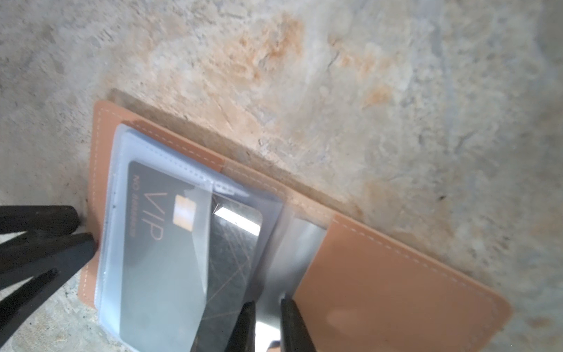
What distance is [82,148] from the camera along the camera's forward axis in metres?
0.108

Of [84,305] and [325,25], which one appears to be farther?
[84,305]

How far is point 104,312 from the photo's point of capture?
0.404 ft

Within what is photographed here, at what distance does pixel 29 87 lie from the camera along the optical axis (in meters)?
0.108

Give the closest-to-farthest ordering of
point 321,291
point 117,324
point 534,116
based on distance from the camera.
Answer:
point 534,116 → point 321,291 → point 117,324

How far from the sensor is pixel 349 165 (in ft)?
0.273

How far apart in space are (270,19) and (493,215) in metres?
0.093

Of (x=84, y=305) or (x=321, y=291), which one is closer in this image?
(x=321, y=291)

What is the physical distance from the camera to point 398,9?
7.1 centimetres

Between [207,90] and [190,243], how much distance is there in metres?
0.061

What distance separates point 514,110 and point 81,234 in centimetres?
17.9

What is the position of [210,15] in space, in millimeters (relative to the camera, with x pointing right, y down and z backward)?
(-26, -54, -83)

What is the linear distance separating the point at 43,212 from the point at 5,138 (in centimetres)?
5.3

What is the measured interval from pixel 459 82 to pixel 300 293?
86 millimetres

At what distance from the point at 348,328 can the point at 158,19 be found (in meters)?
0.134

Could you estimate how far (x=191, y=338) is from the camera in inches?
4.40

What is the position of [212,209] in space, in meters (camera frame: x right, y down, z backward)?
(-0.029, 0.013, -0.096)

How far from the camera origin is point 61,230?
11.3 centimetres

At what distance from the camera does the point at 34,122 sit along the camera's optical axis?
0.366ft

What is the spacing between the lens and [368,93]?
0.077 metres

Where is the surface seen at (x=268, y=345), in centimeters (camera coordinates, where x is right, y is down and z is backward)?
(-0.6, 7.1, -10.4)

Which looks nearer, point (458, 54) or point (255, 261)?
point (458, 54)

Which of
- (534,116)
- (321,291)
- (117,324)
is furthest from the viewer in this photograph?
(117,324)
